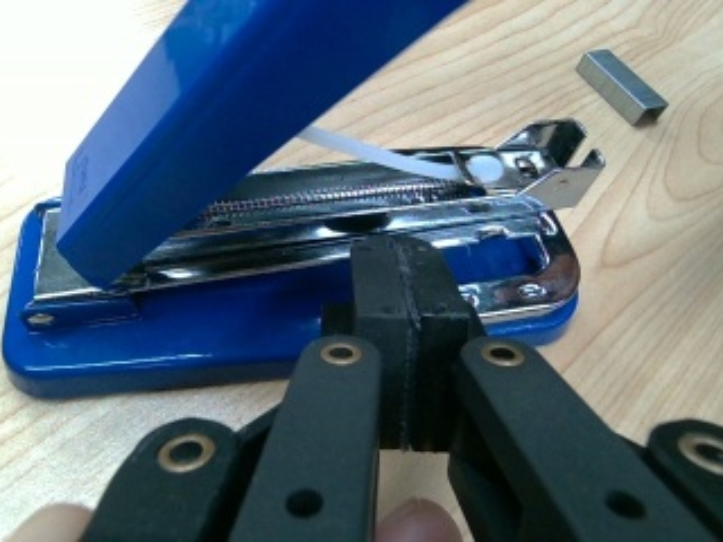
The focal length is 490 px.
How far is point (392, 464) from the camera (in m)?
0.103
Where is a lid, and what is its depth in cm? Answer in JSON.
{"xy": [251, 62], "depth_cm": 6.0}
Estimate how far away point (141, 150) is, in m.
0.073
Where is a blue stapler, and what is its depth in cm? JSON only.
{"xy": [179, 274], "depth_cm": 10.0}
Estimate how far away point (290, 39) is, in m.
0.058
